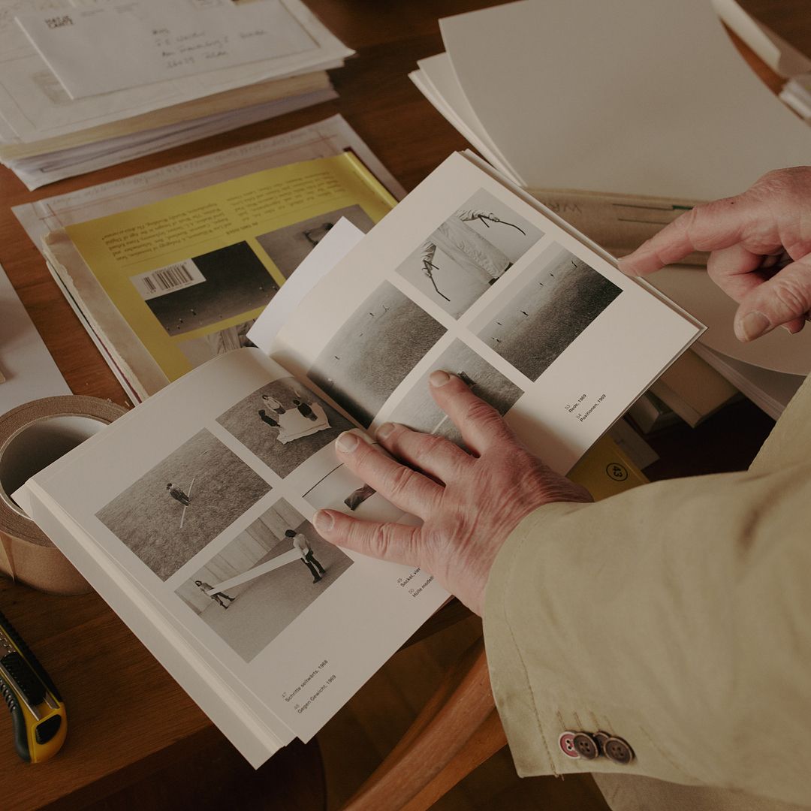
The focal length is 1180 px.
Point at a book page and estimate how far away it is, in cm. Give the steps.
Pixel: (243, 537)
Edges: (133, 414), (366, 676)
Size in pixels = √((366 - 133)² + (676 - 414)²) = 351 px
True size ≈ 16.8 cm
Depth = focal length · true size / size in pixels = 1180 · 16.8 / 351 = 56.5 cm
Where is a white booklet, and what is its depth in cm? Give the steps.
Pixel: (282, 417)
Edges: (131, 626), (584, 242)
Size in pixels = √((584 - 131)² + (626 - 242)²) = 594 px
True size ≈ 29.8 cm
Depth = focal length · true size / size in pixels = 1180 · 29.8 / 594 = 59.2 cm
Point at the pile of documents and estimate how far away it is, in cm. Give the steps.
Pixel: (201, 242)
Edges: (74, 307), (376, 158)
Size in pixels = √((376 - 74)² + (307 - 158)²) = 337 px
True size ≈ 20.6 cm
Depth = focal length · true size / size in pixels = 1180 · 20.6 / 337 = 72.1 cm
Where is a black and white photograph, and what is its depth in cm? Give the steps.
Pixel: (264, 580)
Edges: (206, 624), (320, 536)
Size in pixels = √((320 - 206)² + (624 - 536)²) = 144 px
True size ≈ 6.8 cm
Depth = focal length · true size / size in pixels = 1180 · 6.8 / 144 = 55.7 cm
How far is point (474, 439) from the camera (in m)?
0.593
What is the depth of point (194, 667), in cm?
53.9
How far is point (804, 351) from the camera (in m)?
0.670
